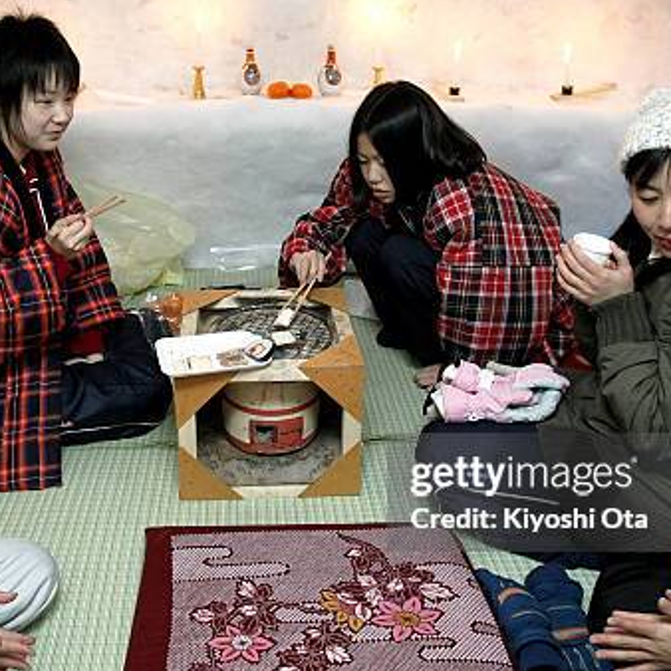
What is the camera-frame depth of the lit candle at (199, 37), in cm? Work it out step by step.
Edge pixels: (199, 8), (198, 67)
True span across the view ≈ 21.8 cm
Span in pixels = √((199 − 198)² + (67 − 8)²) = 59 px
Focal length ≈ 1010 px
Distance = focal length × true span / span in pixels = 1010 × 21.8 / 59 = 373.2 cm
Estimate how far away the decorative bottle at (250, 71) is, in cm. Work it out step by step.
Edge pixels: (250, 47), (252, 95)
True span across the view ≈ 17.1 cm
Span in pixels = √((252 − 250)² + (95 − 47)²) = 48 px
Distance = focal length × true span / span in pixels = 1010 × 17.1 / 48 = 359.8 cm
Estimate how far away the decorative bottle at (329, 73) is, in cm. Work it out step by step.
Edge pixels: (332, 44), (328, 96)
True span across the view ≈ 18.3 cm
Span in pixels = √((332 − 328)² + (96 − 44)²) = 52 px
Distance = focal length × true span / span in pixels = 1010 × 18.3 / 52 = 355.4 cm
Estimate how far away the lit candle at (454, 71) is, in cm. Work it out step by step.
Edge pixels: (455, 40), (454, 100)
True span across the view ≈ 21.9 cm
Span in pixels = √((455 − 454)² + (100 − 40)²) = 60 px
Distance = focal length × true span / span in pixels = 1010 × 21.9 / 60 = 368.6 cm
